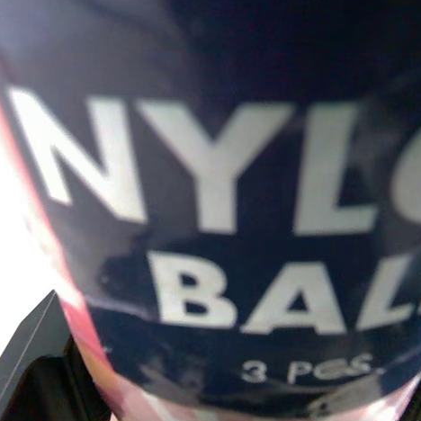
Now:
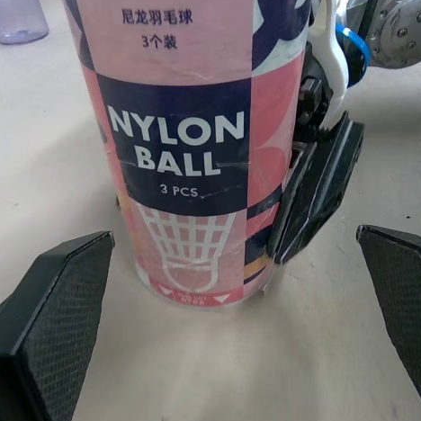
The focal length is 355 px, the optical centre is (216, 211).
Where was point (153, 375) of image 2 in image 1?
out of view
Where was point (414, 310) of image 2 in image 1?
on the gripper
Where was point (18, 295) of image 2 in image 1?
on the gripper
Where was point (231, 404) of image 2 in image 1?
out of view
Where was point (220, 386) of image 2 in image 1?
out of view
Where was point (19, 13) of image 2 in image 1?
out of view
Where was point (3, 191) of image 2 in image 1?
out of view
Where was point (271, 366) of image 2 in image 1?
out of view
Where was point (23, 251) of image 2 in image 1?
out of view
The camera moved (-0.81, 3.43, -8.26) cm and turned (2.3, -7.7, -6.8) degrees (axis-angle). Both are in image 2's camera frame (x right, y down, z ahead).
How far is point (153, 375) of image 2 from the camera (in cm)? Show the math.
Match in image 1: out of view, so can't triangulate
Depth ≈ 12.5 cm
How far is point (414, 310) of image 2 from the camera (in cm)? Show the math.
Match in image 1: it moves with the camera, so can't triangulate
Depth ≈ 7.6 cm
